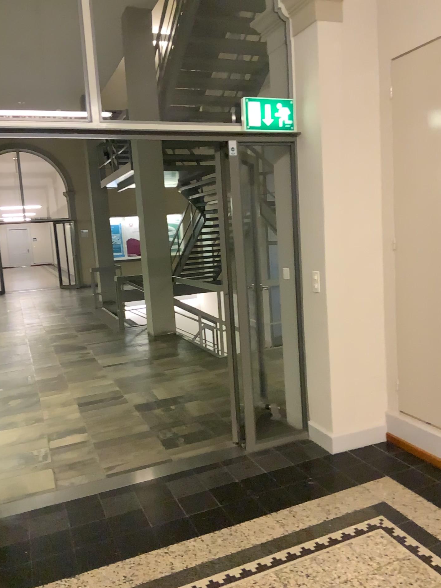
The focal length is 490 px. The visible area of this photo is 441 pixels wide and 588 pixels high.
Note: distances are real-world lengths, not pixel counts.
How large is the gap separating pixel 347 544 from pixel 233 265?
5.85 ft

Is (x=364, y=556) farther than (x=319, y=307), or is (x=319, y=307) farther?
(x=319, y=307)

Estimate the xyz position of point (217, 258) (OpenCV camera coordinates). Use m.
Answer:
(-0.02, -0.25, 3.45)

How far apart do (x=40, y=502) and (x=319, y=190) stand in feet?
8.36

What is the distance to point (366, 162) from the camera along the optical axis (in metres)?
3.25

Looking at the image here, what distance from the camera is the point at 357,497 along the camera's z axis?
108 inches

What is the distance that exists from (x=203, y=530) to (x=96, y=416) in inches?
76.7

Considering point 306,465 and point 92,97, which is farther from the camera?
point 306,465

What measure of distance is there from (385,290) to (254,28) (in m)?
2.07

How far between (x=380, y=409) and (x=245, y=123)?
216 cm

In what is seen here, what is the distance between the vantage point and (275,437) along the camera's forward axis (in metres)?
3.62

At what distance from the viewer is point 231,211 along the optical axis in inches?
128

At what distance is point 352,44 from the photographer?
3.09 m

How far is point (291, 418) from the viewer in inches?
147

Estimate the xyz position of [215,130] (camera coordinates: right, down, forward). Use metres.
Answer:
(-0.03, -1.04, 3.13)

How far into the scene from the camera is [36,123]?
8.91ft

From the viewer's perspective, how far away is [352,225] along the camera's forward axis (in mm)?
3262

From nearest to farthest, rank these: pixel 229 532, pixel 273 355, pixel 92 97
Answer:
pixel 229 532 → pixel 92 97 → pixel 273 355

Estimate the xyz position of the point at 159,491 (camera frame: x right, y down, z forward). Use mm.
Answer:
(-365, 1179, 2974)

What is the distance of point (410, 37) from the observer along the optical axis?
114 inches

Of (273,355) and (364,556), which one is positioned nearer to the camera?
(364,556)

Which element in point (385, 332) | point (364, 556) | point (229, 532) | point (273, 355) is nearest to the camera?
point (364, 556)

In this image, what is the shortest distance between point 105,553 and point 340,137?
107 inches
